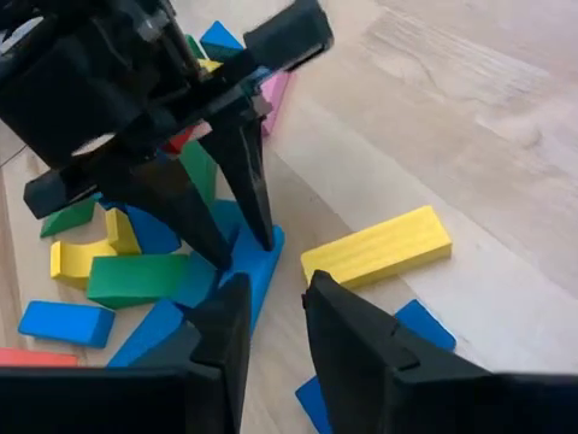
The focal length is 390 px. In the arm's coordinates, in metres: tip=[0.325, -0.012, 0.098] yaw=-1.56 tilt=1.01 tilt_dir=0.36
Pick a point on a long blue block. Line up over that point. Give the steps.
Long blue block: pixel (413, 315)
Where the gripper would land: (372, 358)
Gap right in the image ≈ 0.023 m
Gap up in the image ≈ 0.014 m
Image right, in the arm's axes = (cos(yaw), sin(yaw)) = (cos(-1.56), sin(-1.56)) = (0.011, -1.000)
Image up, in the arm's axes = (-sin(yaw), cos(yaw)) = (1.000, 0.011)
Move = gap right × image right + gap up × image up = 0.023 × (0.011, -1.000) + 0.014 × (1.000, 0.011) = (0.014, -0.023) m
Goal = tip + move = (0.325, -0.012) + (0.014, -0.023) = (0.339, -0.035) m
Distance to move = √(0.014² + (-0.023)²) = 0.027 m
Lined up before the move (within 0.02 m)? 0.027 ≥ 0.02, so no
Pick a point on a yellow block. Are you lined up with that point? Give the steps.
Yellow block: pixel (407, 241)
Where the gripper would land: (372, 358)
Gap right in the image ≈ 0.028 m
Gap up in the image ≈ 0.051 m
Image right, in the arm's axes = (cos(yaw), sin(yaw)) = (cos(-1.56), sin(-1.56)) = (0.011, -1.000)
Image up, in the arm's axes = (-sin(yaw), cos(yaw)) = (1.000, 0.011)
Move = gap right × image right + gap up × image up = 0.028 × (0.011, -1.000) + 0.051 × (1.000, 0.011) = (0.051, -0.027) m
Goal = tip + move = (0.325, -0.012) + (0.051, -0.027) = (0.376, -0.039) m
Distance to move = √(0.051² + (-0.027)²) = 0.058 m
Lined up (within 0.02 m)? 0.058 ≥ 0.02, so no
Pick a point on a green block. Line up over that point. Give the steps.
Green block: pixel (131, 281)
Where the gripper would land: (372, 358)
Gap right in the image ≈ -0.141 m
Gap up in the image ≈ 0.060 m
Image right, in the arm's axes = (cos(yaw), sin(yaw)) = (cos(-1.56), sin(-1.56)) = (0.011, -1.000)
Image up, in the arm's axes = (-sin(yaw), cos(yaw)) = (1.000, 0.011)
Move = gap right × image right + gap up × image up = -0.141 × (0.011, -1.000) + 0.060 × (1.000, 0.011) = (0.058, 0.142) m
Goal = tip + move = (0.325, -0.012) + (0.058, 0.142) = (0.383, 0.130) m
Distance to move = √(0.058² + 0.142²) = 0.153 m
Lined up before the move (within 0.02 m)? 0.153 ≥ 0.02, so no
